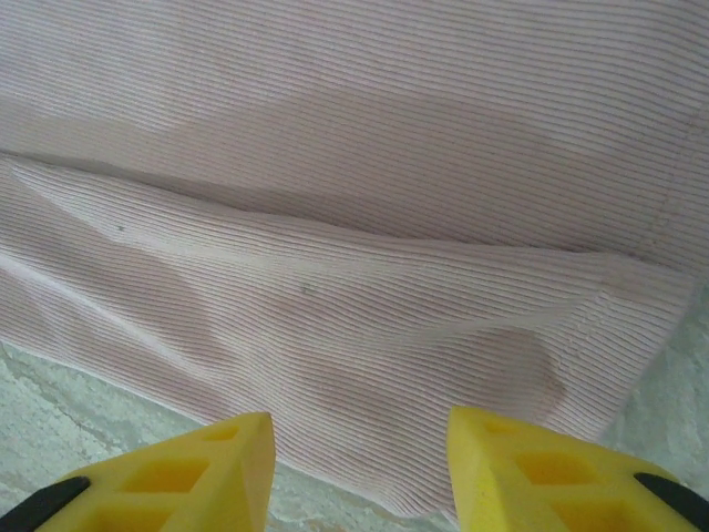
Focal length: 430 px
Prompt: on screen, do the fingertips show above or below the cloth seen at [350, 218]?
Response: Below

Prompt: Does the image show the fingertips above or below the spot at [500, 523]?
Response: Above

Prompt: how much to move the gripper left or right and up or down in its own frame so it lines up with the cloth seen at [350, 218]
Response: Left by 0.2 cm / up by 3.0 cm

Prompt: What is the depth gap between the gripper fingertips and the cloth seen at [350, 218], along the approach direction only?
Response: 5.3 cm

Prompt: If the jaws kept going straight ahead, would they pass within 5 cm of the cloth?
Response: Yes

